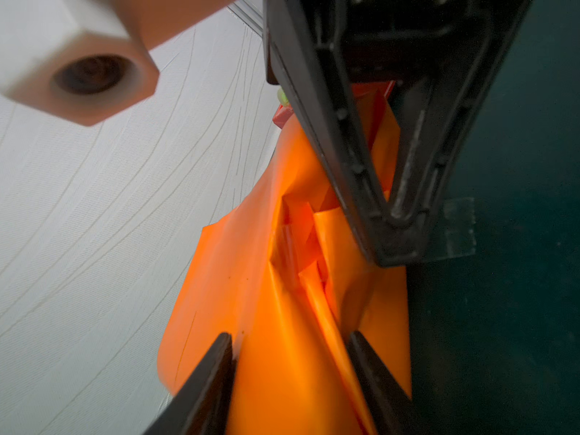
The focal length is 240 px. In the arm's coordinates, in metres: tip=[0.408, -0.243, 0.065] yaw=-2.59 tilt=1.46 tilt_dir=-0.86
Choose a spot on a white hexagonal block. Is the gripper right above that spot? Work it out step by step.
White hexagonal block: at (26, 38)
Spot straight below the gripper: (290, 350)
Error right in the image ≈ 0.044 m, ignoring height (the point only appears left of the landing spot because of the viewpoint)
Error up in the image ≈ 0.015 m
Image right, in the arm's axes = (cos(yaw), sin(yaw)) = (cos(-2.59), sin(-2.59)) = (-0.852, -0.524)
Image up, in the arm's axes = (-sin(yaw), cos(yaw)) = (0.524, -0.852)
Move = error right * image right + error up * image up = 0.044 * (-0.852, -0.524) + 0.015 * (0.524, -0.852) = (-0.030, -0.036) m
Target = tip + move = (0.408, -0.243) + (-0.030, -0.036) = (0.378, -0.279) m
Length of the move = sqrt((-0.030)^2 + (-0.036)^2) = 0.047 m
Lined up (within 0.02 m)? 0.047 >= 0.02, so no
